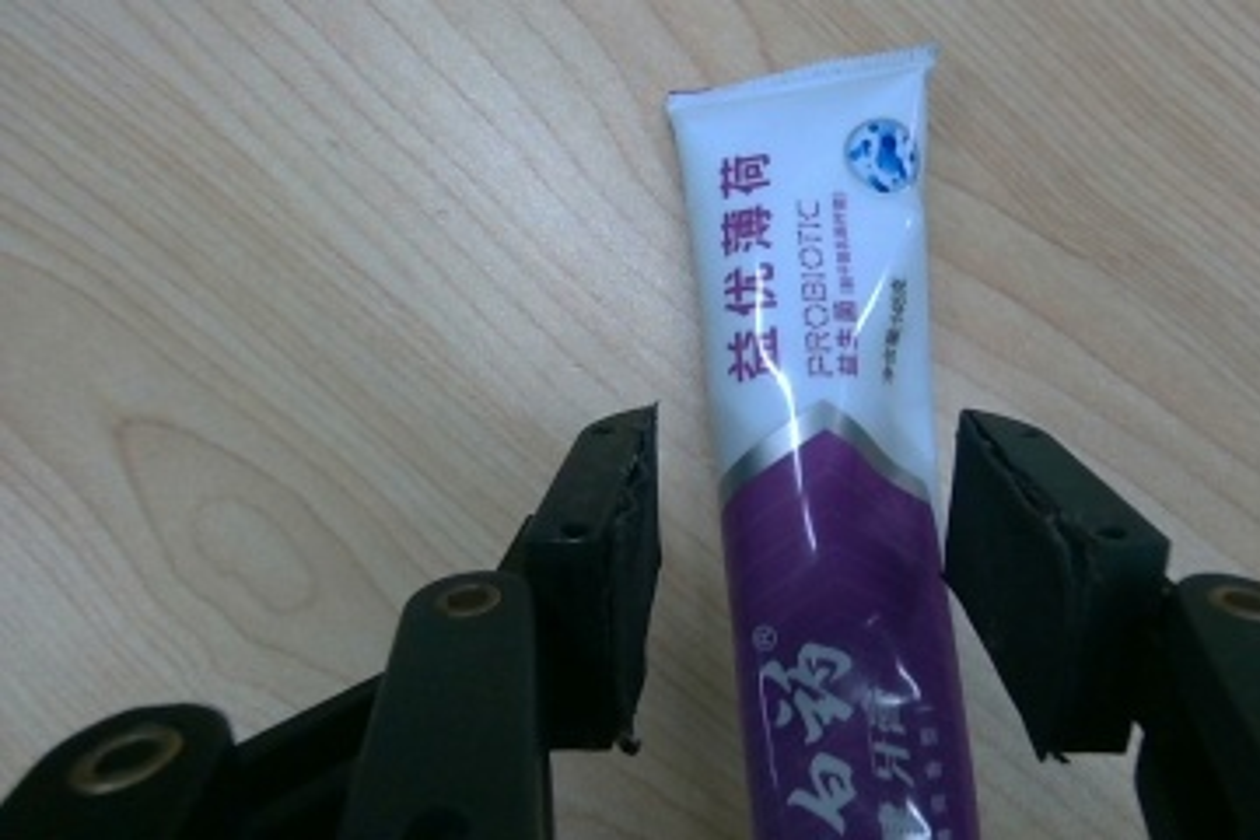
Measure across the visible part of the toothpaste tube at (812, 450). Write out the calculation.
Physical size ≈ 2.8 cm
Edge pixels: (715, 456), (932, 443)
Size in pixels = √((932 - 715)² + (456 - 443)²) = 217 px
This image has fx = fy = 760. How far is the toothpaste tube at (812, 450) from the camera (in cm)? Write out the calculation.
Depth = focal length × physical size / size in pixels = 760 × 2.8 / 217 = 9.8 cm
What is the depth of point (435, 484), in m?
0.128
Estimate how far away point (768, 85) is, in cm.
12.8
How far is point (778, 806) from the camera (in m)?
0.087
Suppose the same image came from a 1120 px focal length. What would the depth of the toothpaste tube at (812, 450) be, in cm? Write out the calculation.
Depth = focal length × physical size / size in pixels = 1120 × 2.8 / 217 = 14.5 cm
